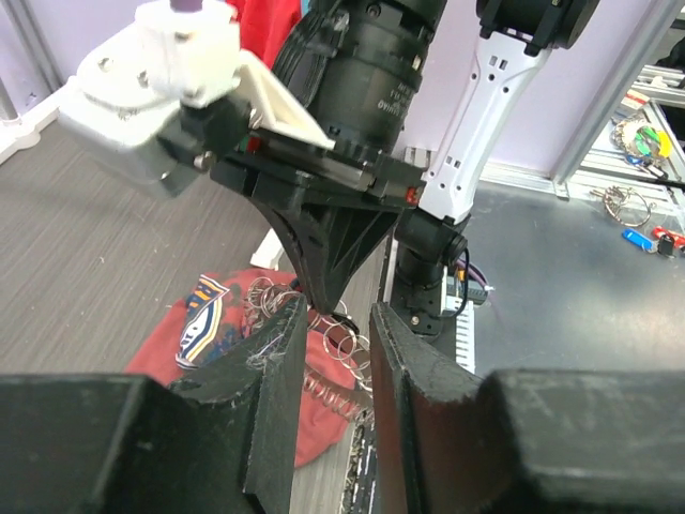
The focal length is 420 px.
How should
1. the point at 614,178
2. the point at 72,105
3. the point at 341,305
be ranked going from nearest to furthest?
1. the point at 72,105
2. the point at 341,305
3. the point at 614,178

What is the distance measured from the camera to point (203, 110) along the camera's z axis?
10.8 centimetres

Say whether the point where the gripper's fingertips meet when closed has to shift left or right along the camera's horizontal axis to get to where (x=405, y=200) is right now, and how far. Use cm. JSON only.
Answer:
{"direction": "right", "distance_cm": 3.5}

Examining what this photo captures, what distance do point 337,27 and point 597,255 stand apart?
2.182 ft

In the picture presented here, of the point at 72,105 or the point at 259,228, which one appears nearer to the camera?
the point at 72,105

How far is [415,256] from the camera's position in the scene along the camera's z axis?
55.4cm

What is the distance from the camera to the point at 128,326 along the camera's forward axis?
0.53 m

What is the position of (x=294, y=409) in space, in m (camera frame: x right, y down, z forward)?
(-0.013, 0.041, 0.115)

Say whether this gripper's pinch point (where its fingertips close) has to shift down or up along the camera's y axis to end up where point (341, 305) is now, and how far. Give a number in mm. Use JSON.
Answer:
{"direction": "down", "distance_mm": 46}

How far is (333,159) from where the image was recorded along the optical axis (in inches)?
6.04

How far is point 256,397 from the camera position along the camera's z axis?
0.07 meters

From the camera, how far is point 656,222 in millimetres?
737

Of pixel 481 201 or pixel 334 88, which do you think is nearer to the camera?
pixel 334 88

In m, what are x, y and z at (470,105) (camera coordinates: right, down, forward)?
(0.129, -0.154, 0.420)

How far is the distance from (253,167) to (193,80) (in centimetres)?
6.8

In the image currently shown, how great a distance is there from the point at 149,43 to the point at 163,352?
0.47 m

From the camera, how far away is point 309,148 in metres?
0.15

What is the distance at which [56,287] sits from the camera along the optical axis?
1.823 ft

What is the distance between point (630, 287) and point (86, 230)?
2.725 feet

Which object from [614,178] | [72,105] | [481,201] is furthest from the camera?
[614,178]

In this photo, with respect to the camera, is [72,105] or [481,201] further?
[481,201]

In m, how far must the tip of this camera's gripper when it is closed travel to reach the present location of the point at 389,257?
0.49

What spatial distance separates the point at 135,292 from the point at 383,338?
541mm

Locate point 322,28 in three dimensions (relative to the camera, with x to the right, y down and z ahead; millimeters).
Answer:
(-8, -92, 165)

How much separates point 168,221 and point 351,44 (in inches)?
21.84

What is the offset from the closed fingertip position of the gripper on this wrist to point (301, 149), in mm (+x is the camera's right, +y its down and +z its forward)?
(-13, -57, 4)

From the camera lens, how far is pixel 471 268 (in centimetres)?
63.0
